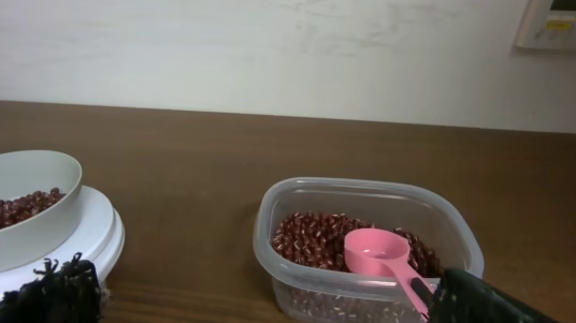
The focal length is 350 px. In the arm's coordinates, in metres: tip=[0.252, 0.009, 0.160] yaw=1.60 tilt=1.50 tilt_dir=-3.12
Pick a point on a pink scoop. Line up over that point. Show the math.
Pink scoop: at (375, 244)
Where the gripper would land: below the picture
Offset right in the picture ≈ 0.082 m
Offset up in the picture ≈ 0.137 m
Picture right, in the arm's axes = (cos(yaw), sin(yaw)) = (cos(1.60), sin(1.60)) = (-0.029, 1.000)
Picture up, in the arm's axes = (-sin(yaw), cos(yaw)) = (-1.000, -0.029)
Move = offset right · picture right + offset up · picture up = 0.082 · (-0.029, 1.000) + 0.137 · (-1.000, -0.029) = (-0.139, 0.078) m
Target = tip + move = (0.252, 0.009) + (-0.139, 0.078) = (0.113, 0.087) m
Distance to move = √((-0.139)² + 0.078²) = 0.159 m
Already lined up (within 0.02 m)? 0.159 ≥ 0.02, so no
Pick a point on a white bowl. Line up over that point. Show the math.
White bowl: at (5, 176)
Where the gripper would land: below the picture
Offset right in the picture ≈ -0.244 m
Offset up in the picture ≈ 0.201 m
Picture right, in the arm's axes = (cos(yaw), sin(yaw)) = (cos(1.60), sin(1.60)) = (-0.029, 1.000)
Picture up, in the arm's axes = (-sin(yaw), cos(yaw)) = (-1.000, -0.029)
Move = offset right · picture right + offset up · picture up = -0.244 · (-0.029, 1.000) + 0.201 · (-1.000, -0.029) = (-0.194, -0.250) m
Target = tip + move = (0.252, 0.009) + (-0.194, -0.250) = (0.058, -0.241) m
Distance to move = √((-0.194)² + (-0.250)²) = 0.316 m
Already lined up (within 0.02 m)? 0.316 ≥ 0.02, so no
